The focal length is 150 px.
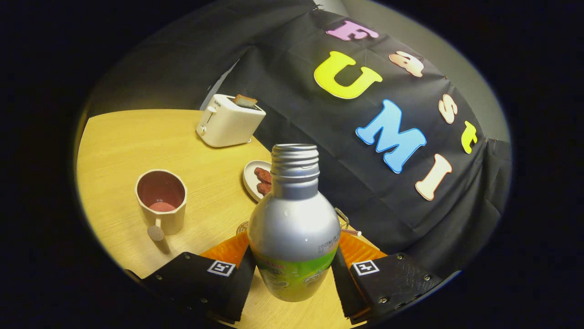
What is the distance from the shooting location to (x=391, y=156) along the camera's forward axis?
63.0cm

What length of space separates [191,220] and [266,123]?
2.205 ft

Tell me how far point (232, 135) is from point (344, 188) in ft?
1.920

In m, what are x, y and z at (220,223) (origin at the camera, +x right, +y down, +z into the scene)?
(-0.162, 0.129, 0.271)

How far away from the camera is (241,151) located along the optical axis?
0.579m

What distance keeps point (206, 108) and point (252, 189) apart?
0.359 meters

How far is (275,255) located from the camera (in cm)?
7.8

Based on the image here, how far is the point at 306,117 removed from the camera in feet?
2.311

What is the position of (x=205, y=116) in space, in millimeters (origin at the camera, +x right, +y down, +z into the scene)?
(-312, -213, 412)

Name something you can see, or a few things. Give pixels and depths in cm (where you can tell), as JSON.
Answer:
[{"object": "white toaster", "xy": [228, 121], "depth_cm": 41.7}, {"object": "cup", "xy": [161, 201]}, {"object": "light wooden table", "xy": [123, 146]}, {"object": "bottle", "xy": [294, 228], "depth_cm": 7.9}, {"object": "small white plate", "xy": [252, 180], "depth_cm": 45.9}]

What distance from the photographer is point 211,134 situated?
1.403ft

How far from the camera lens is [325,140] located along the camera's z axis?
70.5cm

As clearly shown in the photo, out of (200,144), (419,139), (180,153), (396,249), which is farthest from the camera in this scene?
(396,249)

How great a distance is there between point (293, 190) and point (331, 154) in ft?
2.164

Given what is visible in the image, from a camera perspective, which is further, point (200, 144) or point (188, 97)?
point (188, 97)

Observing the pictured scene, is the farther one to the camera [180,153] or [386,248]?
[386,248]

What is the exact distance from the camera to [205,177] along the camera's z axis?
0.352 metres

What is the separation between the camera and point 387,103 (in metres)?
0.575
